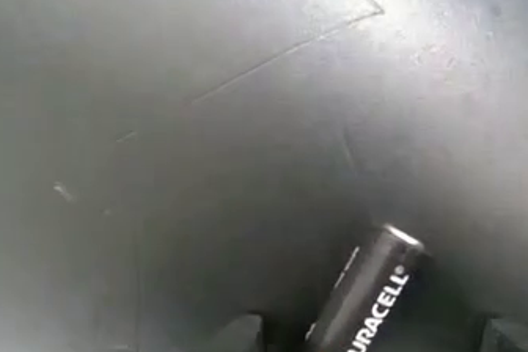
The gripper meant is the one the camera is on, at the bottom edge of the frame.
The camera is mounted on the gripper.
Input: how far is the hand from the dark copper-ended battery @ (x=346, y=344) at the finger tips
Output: 0.7 centimetres
